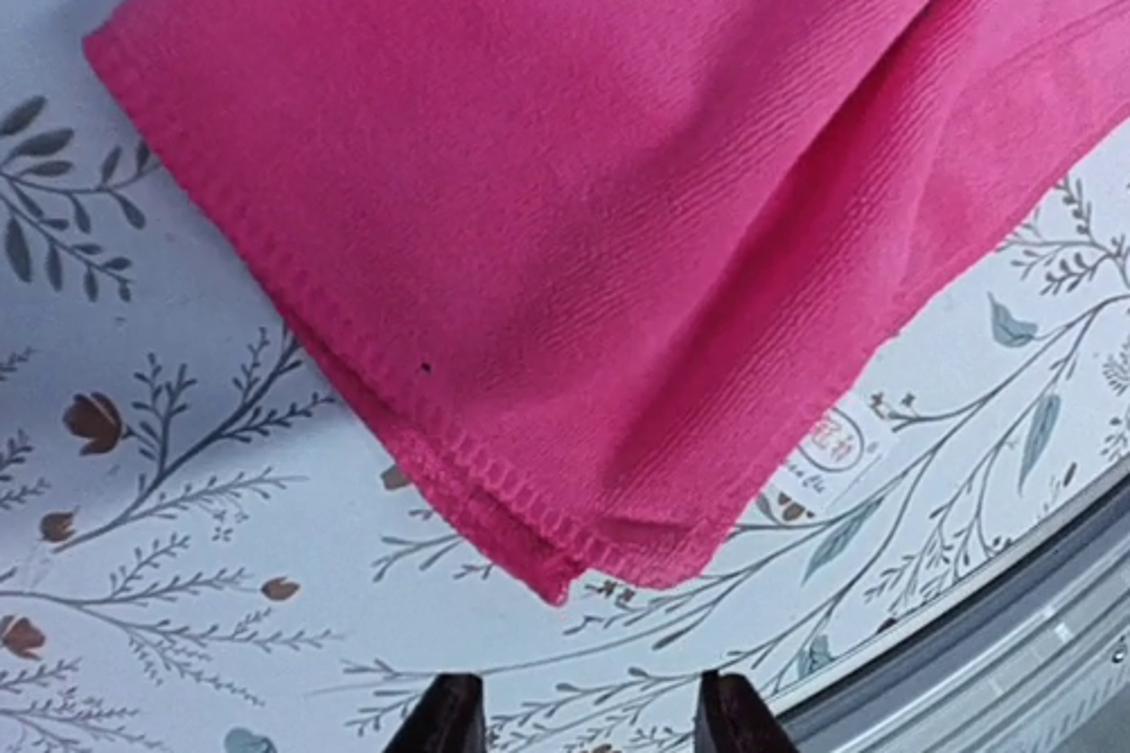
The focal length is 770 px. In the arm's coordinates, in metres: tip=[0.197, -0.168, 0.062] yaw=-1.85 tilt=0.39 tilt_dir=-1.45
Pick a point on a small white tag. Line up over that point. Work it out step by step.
Small white tag: pixel (844, 445)
Spot straight below the gripper: (492, 518)
Offset right in the picture ≈ 0.090 m
Offset up in the picture ≈ -0.006 m (measured in the arm's xy plane; from this camera angle, the point appears above the landing spot)
Picture right, in the arm's axes = (cos(yaw), sin(yaw)) = (cos(-1.85), sin(-1.85)) = (-0.276, -0.961)
Picture up, in the arm's axes = (-sin(yaw), cos(yaw)) = (0.961, -0.276)
Move = offset right * picture right + offset up * picture up = 0.090 * (-0.276, -0.961) + (-0.006) * (0.961, -0.276) = (-0.031, -0.085) m
New position = tip + move = (0.197, -0.168) + (-0.031, -0.085) = (0.166, -0.253) m
Distance to move = sqrt((-0.031)^2 + (-0.085)^2) = 0.090 m
Lined up before moving (within 0.02 m)? 0.090 >= 0.02, so no
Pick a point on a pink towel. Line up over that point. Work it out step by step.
Pink towel: pixel (598, 107)
Spot straight below the gripper: (492, 518)
Offset right in the picture ≈ 0.023 m
Offset up in the picture ≈ 0.074 m
Picture right, in the arm's axes = (cos(yaw), sin(yaw)) = (cos(-1.85), sin(-1.85)) = (-0.276, -0.961)
Picture up, in the arm's axes = (-sin(yaw), cos(yaw)) = (0.961, -0.276)
Move = offset right * picture right + offset up * picture up = 0.023 * (-0.276, -0.961) + 0.074 * (0.961, -0.276) = (0.065, -0.043) m
New position = tip + move = (0.197, -0.168) + (0.065, -0.043) = (0.262, -0.211) m
Distance to move = sqrt(0.065^2 + (-0.043)^2) = 0.078 m
Lined up before moving (within 0.02 m)? 0.078 >= 0.02, so no
